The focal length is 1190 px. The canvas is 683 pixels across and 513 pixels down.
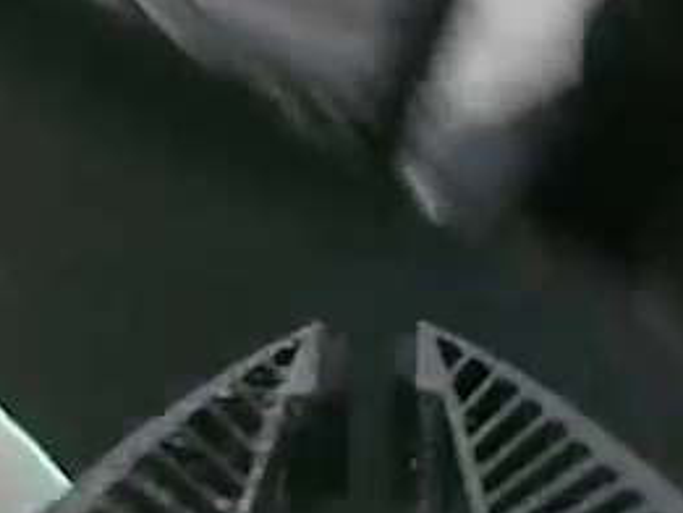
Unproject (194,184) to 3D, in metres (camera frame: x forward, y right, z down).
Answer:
(0.504, -0.061, -0.030)

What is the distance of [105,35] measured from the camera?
0.563 m

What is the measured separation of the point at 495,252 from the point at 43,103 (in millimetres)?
208

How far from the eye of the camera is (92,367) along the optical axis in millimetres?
413

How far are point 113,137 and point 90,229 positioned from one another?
6.0 cm

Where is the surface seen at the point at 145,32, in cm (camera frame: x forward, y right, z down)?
(57.5, -9.4, -10.8)

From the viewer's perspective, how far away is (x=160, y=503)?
0.101 metres

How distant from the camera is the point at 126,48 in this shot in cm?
56.0

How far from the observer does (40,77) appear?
52.2cm

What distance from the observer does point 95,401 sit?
15.87 inches

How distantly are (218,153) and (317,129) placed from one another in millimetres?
60

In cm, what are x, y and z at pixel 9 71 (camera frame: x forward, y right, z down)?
(51.8, -14.1, -7.9)

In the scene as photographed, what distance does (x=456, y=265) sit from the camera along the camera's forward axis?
0.525m

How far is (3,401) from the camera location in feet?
1.280

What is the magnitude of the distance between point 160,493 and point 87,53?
0.470m

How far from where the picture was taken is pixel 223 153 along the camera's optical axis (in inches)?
20.69
